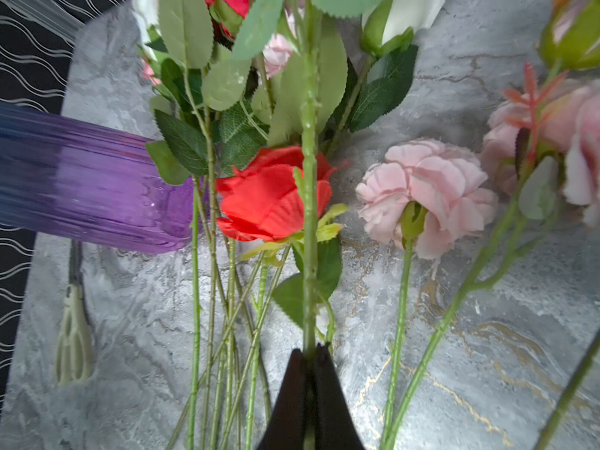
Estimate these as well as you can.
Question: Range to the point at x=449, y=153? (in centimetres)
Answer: around 13.4cm

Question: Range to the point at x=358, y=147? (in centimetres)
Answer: around 20.6cm

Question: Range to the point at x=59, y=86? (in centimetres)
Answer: around 52.9cm

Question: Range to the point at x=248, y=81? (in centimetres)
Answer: around 19.4cm

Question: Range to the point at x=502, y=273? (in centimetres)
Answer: around 15.3cm

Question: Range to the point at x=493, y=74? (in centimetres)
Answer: around 16.6cm

